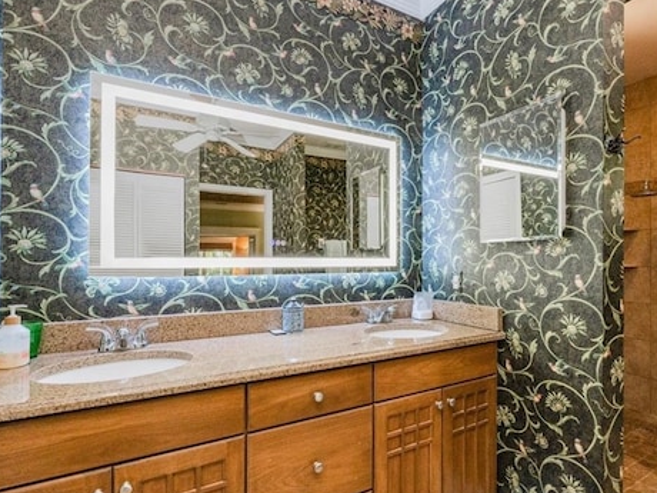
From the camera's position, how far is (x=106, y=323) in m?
1.58

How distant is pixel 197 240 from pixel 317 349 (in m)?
0.77

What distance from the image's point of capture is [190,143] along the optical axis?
70.8 inches

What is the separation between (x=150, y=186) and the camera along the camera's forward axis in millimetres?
1720

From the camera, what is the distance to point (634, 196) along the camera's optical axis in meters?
2.64

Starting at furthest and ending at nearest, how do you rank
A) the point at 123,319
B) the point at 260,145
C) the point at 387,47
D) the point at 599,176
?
the point at 387,47, the point at 260,145, the point at 123,319, the point at 599,176

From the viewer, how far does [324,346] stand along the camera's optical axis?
58.3 inches

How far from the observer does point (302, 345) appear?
1525 millimetres

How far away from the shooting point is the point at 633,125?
9.06 feet

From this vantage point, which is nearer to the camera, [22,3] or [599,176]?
[599,176]

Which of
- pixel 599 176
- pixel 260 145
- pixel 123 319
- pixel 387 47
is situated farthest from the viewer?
pixel 387 47

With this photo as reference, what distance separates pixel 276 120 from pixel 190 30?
512 mm

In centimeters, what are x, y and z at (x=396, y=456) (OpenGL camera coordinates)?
(27, -83, -139)

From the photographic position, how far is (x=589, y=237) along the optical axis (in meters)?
1.34

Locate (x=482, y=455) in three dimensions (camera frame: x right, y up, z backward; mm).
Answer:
(718, -972, -1589)

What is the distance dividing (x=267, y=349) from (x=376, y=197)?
113 centimetres

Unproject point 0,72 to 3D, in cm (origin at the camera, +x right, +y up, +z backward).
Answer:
(-118, 63, -156)

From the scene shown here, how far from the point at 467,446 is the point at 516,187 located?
1208 millimetres

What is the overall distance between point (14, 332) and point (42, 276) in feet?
0.97

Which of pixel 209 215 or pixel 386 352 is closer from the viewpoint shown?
pixel 386 352

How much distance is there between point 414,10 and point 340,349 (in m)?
2.08

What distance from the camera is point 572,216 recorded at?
1.42 meters

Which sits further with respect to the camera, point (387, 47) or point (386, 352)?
point (387, 47)
